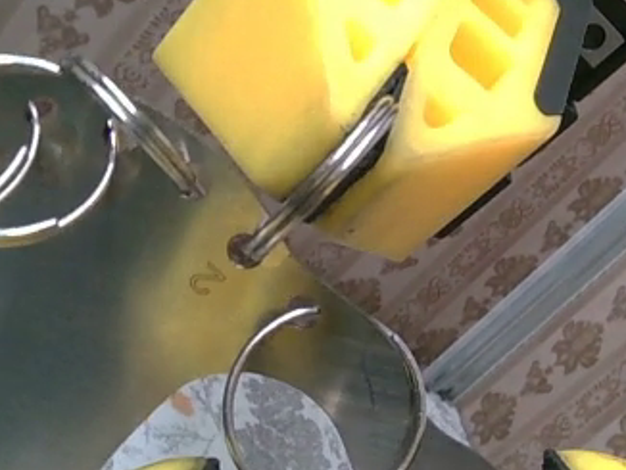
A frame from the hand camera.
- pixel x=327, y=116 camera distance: 8 centimetres
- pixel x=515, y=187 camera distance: 83 centimetres
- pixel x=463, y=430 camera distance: 86 centimetres
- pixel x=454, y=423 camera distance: 86 centimetres
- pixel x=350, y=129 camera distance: 8 centimetres
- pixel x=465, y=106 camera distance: 9 centimetres
